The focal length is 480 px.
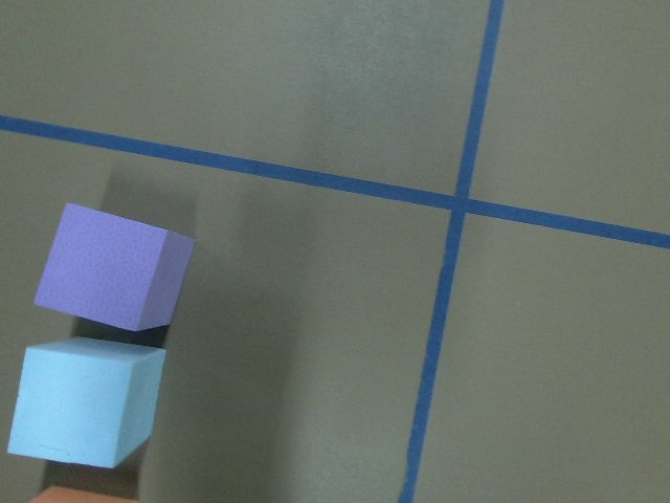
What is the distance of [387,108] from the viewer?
13.76 inches

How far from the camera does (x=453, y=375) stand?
338mm

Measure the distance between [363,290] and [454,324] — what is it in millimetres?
68

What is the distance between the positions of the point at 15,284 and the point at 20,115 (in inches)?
4.69

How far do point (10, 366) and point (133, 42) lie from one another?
242 millimetres

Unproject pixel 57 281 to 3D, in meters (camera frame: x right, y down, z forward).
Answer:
(-0.159, 0.018, 0.276)

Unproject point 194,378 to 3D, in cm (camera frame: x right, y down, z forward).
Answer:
(-9.8, 8.9, 33.3)

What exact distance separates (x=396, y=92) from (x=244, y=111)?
0.11 metres

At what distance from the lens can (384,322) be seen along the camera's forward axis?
1.113 feet

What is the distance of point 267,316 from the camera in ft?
1.11

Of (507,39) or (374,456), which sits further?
(507,39)

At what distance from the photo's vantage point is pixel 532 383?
34.0cm

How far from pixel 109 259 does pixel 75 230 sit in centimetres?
2.6

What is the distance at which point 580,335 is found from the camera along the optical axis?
13.49 inches

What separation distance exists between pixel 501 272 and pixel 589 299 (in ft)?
0.21

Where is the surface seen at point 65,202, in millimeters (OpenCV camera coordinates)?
(-189, -33, 338)

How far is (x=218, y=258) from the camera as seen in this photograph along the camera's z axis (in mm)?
339

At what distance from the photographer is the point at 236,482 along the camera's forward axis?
0.33 meters

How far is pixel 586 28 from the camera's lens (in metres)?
0.36
